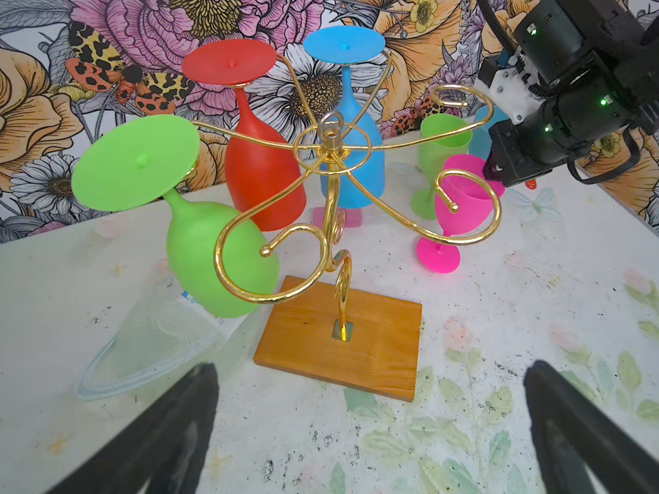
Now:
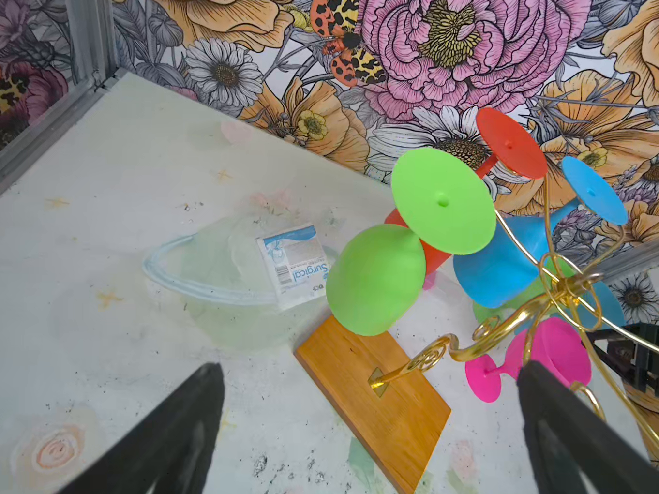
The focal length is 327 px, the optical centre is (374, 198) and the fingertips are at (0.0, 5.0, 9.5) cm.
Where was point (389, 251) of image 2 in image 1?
[180, 232]
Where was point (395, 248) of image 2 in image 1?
[181, 225]
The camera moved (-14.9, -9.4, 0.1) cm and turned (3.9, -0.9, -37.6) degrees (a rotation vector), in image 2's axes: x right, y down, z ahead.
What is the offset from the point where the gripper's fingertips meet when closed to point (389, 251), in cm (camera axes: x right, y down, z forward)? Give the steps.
Same point in image 1: (180, 232)
Lens distortion: small
Without the rotation = (180, 232) rotated by (-3.9, 0.9, 37.6) degrees = (200, 130)
Parallax in x = 200 - 389 = -189 px
Pixels from centre = 200 - 374 = -174 px
Depth = (focal length × move right - pixels from centre × move ahead) / parallax = (327 × (-14.9) - (-174) × 0.1) / (-189) = (-4872.3 - (-17.4)) / (-189) = -4854.9 / (-189) = 25.7 cm
Right of the camera ≈ 1.2 cm
Down from the camera ≈ 3.9 cm
Offset = (right, down, depth) - fingertips = (1.2, 3.9, 25.7) - (0.0, 5.0, 9.5) = (1.2, -1.1, 16.2) cm
Between the fingers? no
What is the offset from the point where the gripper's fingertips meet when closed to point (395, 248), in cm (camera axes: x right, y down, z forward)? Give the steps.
Same point in image 1: (181, 225)
Lens distortion: small
Without the rotation = (181, 225) rotated by (-3.9, 0.9, 37.6) degrees = (205, 125)
Parallax in x = 205 - 395 = -190 px
Pixels from centre = 205 - 374 = -169 px
Depth = (focal length × move right - pixels from centre × move ahead) / parallax = (327 × (-14.9) - (-169) × 0.1) / (-190) = (-4872.3 - (-16.9)) / (-190) = -4855.4 / (-190) = 25.6 cm
Right of the camera ≈ 1.6 cm
Down from the camera ≈ 3.7 cm
Offset = (right, down, depth) - fingertips = (1.6, 3.7, 25.6) - (0.0, 5.0, 9.5) = (1.6, -1.3, 16.1) cm
Between the fingers? no
